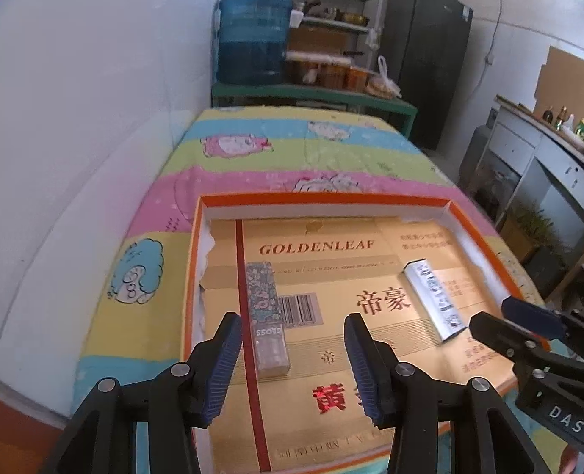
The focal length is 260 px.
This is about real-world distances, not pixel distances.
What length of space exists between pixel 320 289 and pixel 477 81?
2.408m

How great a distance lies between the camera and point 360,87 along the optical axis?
92.3 centimetres

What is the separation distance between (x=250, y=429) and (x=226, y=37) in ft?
3.400

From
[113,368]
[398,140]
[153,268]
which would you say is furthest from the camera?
[398,140]

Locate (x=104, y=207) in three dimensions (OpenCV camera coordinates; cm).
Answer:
(-17.7, -3.1, 20.0)

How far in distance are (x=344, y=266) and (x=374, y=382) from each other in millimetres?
158

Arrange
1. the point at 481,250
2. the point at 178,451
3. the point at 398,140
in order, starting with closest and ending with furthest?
the point at 178,451 < the point at 481,250 < the point at 398,140

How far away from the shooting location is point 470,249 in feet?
0.848

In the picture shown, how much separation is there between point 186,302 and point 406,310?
17.0cm

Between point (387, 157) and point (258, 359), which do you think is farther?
point (387, 157)

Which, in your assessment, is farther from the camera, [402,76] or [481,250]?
[402,76]

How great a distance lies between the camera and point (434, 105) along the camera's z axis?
1741 millimetres

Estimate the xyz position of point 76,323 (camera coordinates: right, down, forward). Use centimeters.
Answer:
(-16.5, 6.2, 14.0)

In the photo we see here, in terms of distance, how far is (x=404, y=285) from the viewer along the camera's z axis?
0.711 feet

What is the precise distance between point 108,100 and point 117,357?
0.229 meters

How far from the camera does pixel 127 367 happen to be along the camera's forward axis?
13.9 cm

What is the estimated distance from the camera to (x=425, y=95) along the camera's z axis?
1.673 metres

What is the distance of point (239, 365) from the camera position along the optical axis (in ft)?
0.503

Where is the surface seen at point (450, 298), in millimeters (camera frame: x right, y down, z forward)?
(139, 52, 195)

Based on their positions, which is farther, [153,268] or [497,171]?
[497,171]

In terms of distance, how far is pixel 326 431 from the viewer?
126 mm

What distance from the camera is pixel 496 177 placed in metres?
1.159

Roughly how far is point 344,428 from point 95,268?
0.229 meters
